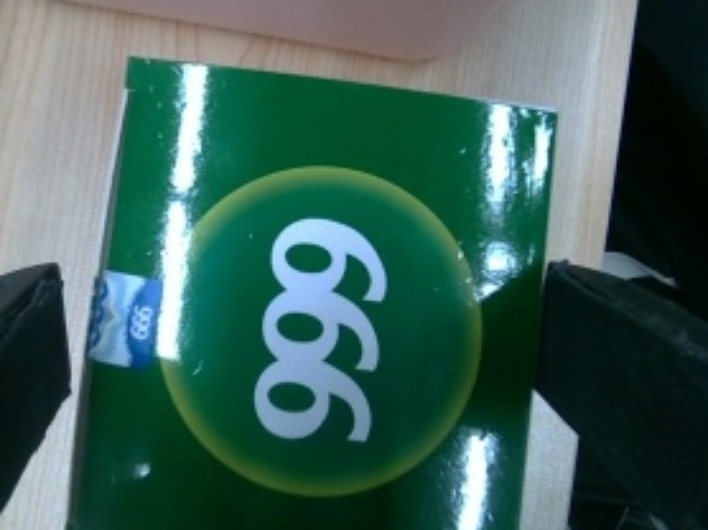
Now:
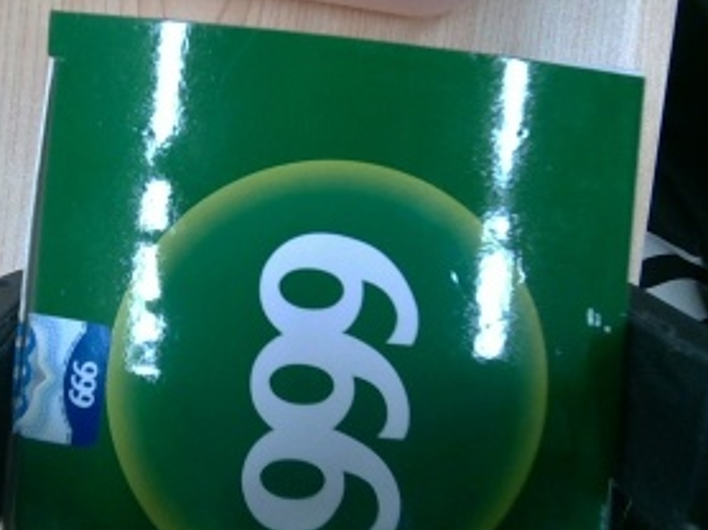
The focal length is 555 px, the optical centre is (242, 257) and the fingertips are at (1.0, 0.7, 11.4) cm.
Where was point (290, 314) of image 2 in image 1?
[293, 276]
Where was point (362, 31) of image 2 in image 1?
[362, 71]
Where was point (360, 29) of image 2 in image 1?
[360, 69]
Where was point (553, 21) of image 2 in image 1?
[525, 66]
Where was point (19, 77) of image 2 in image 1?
[75, 103]
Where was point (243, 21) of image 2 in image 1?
[262, 62]
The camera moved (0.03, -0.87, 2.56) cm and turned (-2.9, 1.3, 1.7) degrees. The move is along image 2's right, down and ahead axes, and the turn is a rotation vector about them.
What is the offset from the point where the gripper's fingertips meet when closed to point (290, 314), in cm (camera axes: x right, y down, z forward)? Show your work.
Same point in image 1: (293, 276)
Lens distortion: small
With the camera's turn undone = (293, 276) rotated by (2.9, -1.3, -1.7) degrees = (280, 247)
Disparity in y = 247 − 314 = -67 px
Pixels from centre = 247 − 257 = -10 px
Depth = (focal length × move down − pixels from centre × move ahead) ÷ disparity = (555 × (-0.87) − (-10) × 2.56) ÷ (-67) = (-482.85 − (-25.6)) ÷ (-67) = -457.25 ÷ (-67) = 6.8 cm
Right of the camera = (x − centre x) × depth ÷ focal length = (290 − 242) × 6.8 ÷ 555 = 0.6 cm
Down from the camera = (y − centre y) × depth ÷ focal length = (314 − 257) × 6.8 ÷ 555 = 0.7 cm
Offset = (right, down, depth) − fingertips = (0.6, 0.7, 6.8) − (1.0, 0.7, 11.4) = (-0.4, 0.0, -4.6) cm
Between the fingers? maybe
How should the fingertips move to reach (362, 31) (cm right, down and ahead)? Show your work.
Same point in image 1: (362, 71)
Lens distortion: small
With the camera's turn undone = (362, 71) rotated by (2.9, -1.3, -1.7) degrees = (345, 37)
Disparity in x = 345 − 362 = -17 px
Pixels from centre = 345 − 242 = 103 px
Depth = (focal length × move right − pixels from centre × move ahead) ÷ disparity = (555 × 0.03 − 103 × 2.56) ÷ (-17) = (16.65 − 263.68) ÷ (-17) = -247.03 ÷ (-17) = 14.5 cm
Right of the camera = (x − centre x) × depth ÷ focal length = (362 − 242) × 14.5 ÷ 555 = 3.1 cm
Down from the camera = (y − centre y) × depth ÷ focal length = (31 − 257) × 14.5 ÷ 555 = -5.9 cm
Offset = (right, down, depth) − fingertips = (3.1, -5.9, 14.5) − (1.0, 0.7, 11.4) = (2.1, -6.6, 3.1) cm
Between the fingers? no
